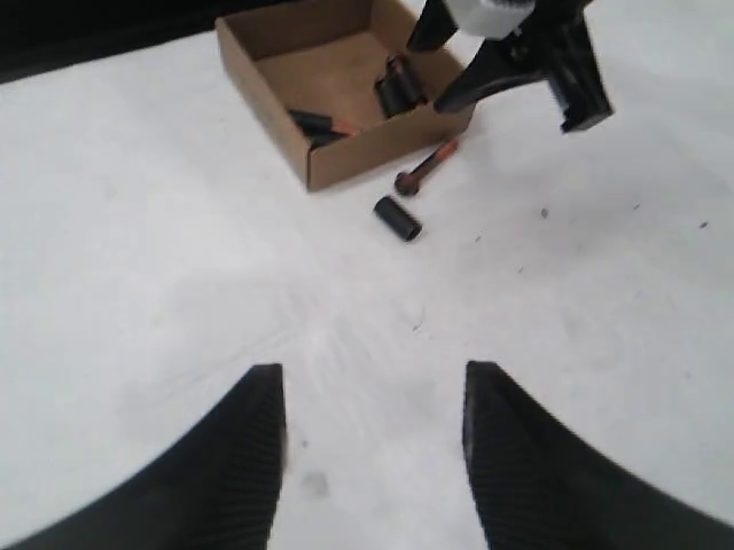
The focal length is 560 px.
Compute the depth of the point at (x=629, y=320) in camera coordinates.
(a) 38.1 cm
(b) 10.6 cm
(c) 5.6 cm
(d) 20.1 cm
(a)
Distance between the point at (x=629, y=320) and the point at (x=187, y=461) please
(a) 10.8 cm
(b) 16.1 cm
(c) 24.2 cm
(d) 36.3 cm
(d)
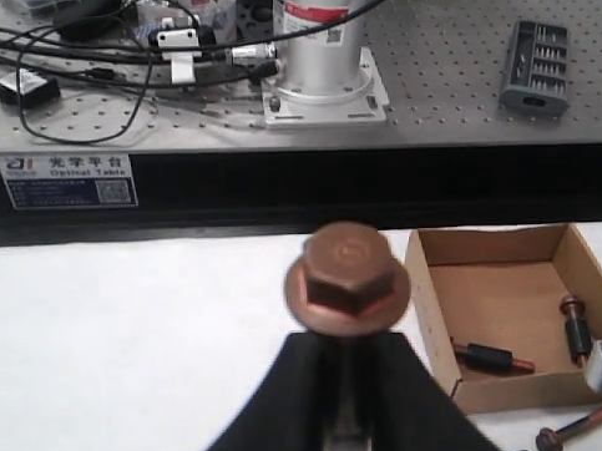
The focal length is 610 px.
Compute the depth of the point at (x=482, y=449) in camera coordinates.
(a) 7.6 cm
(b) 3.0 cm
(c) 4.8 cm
(a)
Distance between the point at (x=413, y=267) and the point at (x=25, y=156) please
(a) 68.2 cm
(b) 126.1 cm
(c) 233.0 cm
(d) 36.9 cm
(d)
